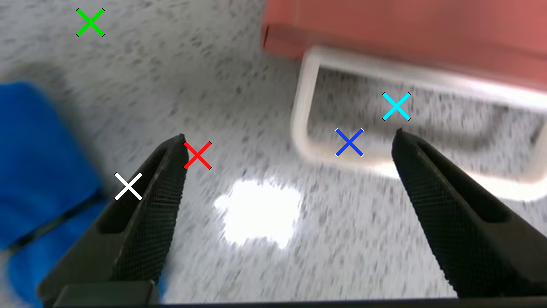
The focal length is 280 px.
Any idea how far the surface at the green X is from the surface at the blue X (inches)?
6.9 inches

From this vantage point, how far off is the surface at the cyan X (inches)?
7.2 inches

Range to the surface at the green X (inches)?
6.3 inches

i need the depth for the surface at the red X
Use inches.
7.1 inches

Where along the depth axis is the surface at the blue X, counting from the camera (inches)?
7.3 inches

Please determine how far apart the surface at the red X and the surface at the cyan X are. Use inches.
5.3 inches

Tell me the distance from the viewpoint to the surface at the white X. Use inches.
3.3 inches

